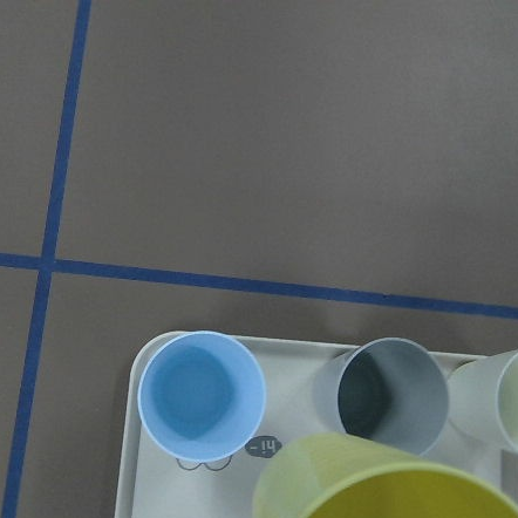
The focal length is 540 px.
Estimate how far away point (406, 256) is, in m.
0.450
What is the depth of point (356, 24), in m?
0.479
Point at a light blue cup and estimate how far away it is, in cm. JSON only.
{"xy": [203, 393], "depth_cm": 40.5}
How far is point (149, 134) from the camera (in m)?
0.437
